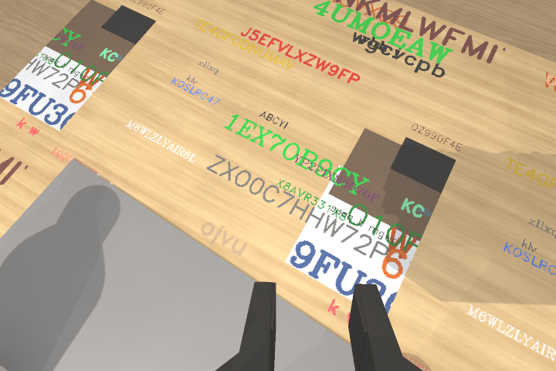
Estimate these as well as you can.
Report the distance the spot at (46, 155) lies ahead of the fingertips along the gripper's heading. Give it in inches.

Around 6.6 inches.

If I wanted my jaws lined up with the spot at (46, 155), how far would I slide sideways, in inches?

Left 8.3 inches.

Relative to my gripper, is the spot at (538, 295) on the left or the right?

Right.

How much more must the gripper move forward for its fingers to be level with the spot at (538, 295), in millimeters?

Around 84 millimeters.

